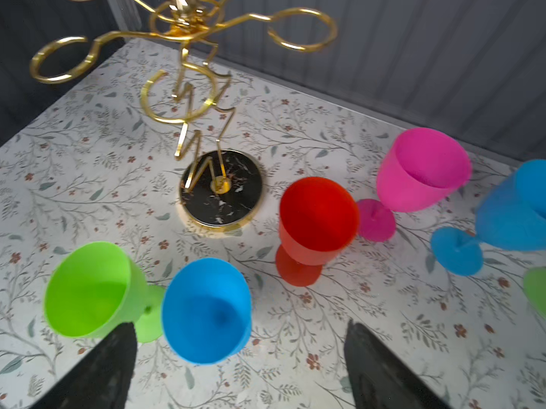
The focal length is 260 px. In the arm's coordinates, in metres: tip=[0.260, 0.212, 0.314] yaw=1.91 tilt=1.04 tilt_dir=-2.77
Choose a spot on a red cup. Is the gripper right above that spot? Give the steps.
Red cup: at (319, 210)
Where the gripper would land: (249, 360)
Gap right in the picture ≈ 0.096 m
Gap up in the picture ≈ 0.150 m
Picture right, in the arm's axes = (cos(yaw), sin(yaw)) = (cos(1.91), sin(1.91)) = (-0.333, 0.943)
Picture up, in the arm's axes = (-sin(yaw), cos(yaw)) = (-0.943, -0.333)
Move = gap right * picture right + gap up * picture up = 0.096 * (-0.333, 0.943) + 0.150 * (-0.943, -0.333) = (-0.173, 0.041) m
New position = tip + move = (0.260, 0.212) + (-0.173, 0.041) = (0.087, 0.253) m
Length of the move = sqrt((-0.173)^2 + 0.041^2) = 0.178 m
Lined up (within 0.02 m)? 0.178 >= 0.02, so no
